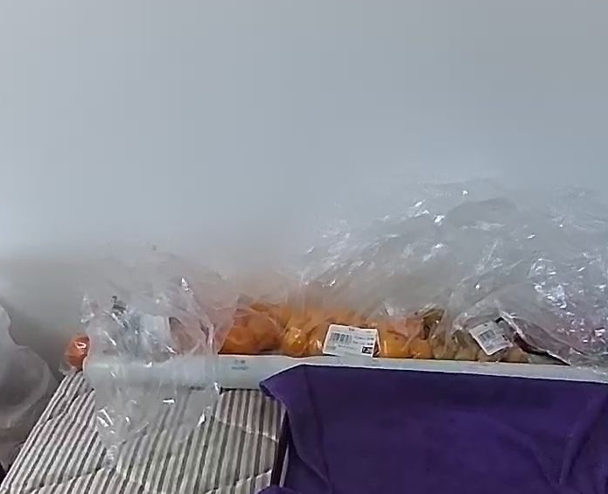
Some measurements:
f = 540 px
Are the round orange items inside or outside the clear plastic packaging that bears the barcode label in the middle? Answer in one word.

Inside

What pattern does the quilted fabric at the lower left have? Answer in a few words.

grey and white stripes

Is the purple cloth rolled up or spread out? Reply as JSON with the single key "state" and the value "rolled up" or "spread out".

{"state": "spread out"}

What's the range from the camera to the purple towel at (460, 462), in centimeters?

41.2

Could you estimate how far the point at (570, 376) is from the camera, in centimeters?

49.9

